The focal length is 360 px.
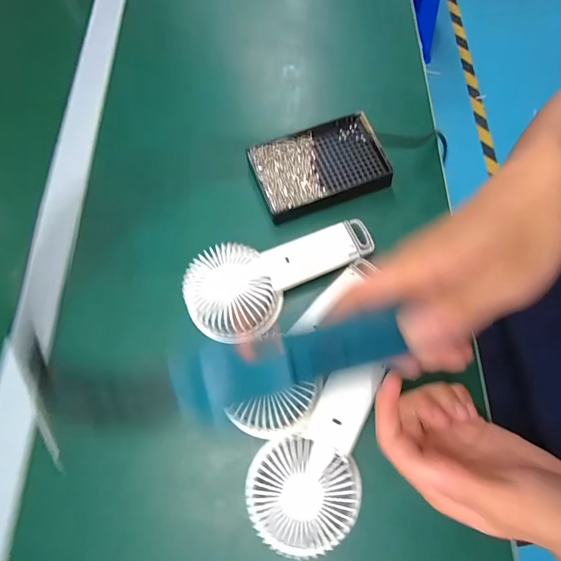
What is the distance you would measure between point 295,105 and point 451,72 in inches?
48.86

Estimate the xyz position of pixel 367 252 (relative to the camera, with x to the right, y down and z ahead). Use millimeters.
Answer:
(88, -27, 339)

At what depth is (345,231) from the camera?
34.4 cm

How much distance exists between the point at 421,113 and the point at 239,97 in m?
0.224

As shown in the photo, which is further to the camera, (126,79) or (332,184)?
(126,79)

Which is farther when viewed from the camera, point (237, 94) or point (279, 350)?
point (237, 94)

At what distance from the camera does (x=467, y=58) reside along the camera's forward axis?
1.353 metres

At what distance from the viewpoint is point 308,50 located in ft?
1.504

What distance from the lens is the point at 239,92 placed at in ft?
1.510

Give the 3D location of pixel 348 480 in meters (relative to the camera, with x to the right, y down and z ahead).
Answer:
(0.053, 0.149, 0.258)

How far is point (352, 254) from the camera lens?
1.094 ft

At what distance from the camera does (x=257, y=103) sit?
0.453m

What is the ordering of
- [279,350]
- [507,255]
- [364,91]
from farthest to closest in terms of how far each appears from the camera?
[364,91] → [507,255] → [279,350]

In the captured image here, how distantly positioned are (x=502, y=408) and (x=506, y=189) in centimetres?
20.2

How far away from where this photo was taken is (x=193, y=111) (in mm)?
463

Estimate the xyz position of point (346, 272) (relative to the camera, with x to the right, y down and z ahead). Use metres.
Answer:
(0.066, -0.008, 0.332)

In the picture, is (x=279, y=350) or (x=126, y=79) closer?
(x=279, y=350)

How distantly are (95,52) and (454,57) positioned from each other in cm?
135.1

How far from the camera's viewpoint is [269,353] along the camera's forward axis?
0.136 meters

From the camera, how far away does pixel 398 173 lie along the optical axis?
1.249 ft

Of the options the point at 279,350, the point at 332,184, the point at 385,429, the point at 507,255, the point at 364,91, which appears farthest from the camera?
the point at 364,91

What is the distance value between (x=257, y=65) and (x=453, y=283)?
16.72 inches

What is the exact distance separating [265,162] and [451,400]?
0.284 meters
